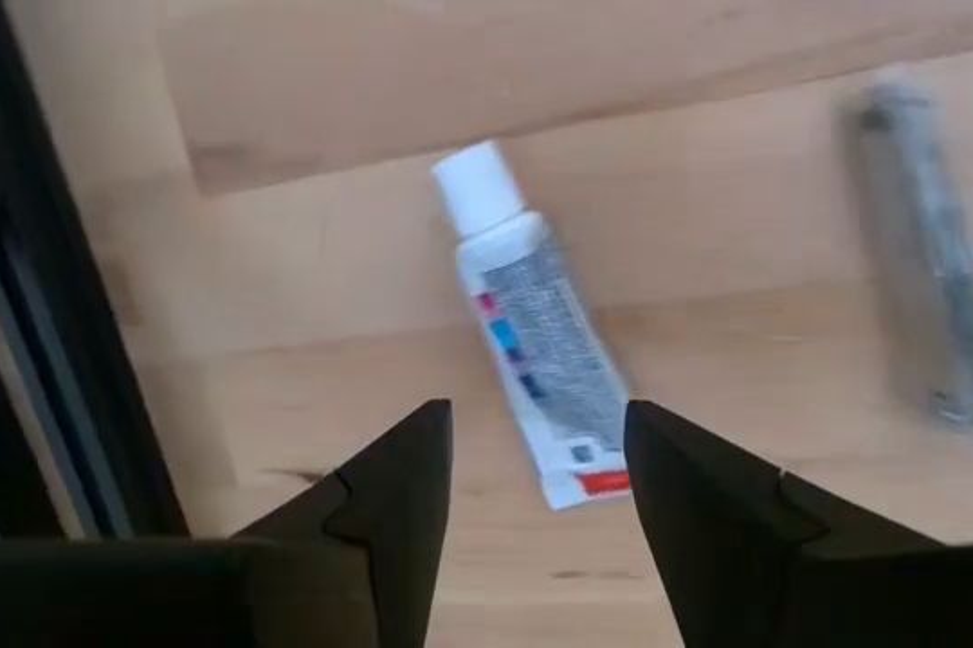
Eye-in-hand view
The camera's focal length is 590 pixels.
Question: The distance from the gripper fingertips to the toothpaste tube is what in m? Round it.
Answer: 0.04

